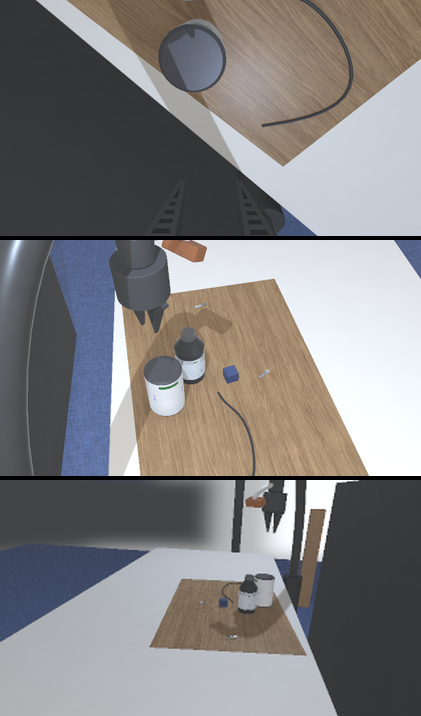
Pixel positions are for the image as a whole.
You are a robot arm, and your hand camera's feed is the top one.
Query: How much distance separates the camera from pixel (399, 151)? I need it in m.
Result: around 0.417 m
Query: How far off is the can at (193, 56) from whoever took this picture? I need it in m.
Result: around 0.233 m
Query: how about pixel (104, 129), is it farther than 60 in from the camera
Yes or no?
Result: no
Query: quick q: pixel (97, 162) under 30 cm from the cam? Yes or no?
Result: no
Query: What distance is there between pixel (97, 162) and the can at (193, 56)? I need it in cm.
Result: around 52.6 cm
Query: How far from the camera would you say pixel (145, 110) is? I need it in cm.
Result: around 98.6 cm
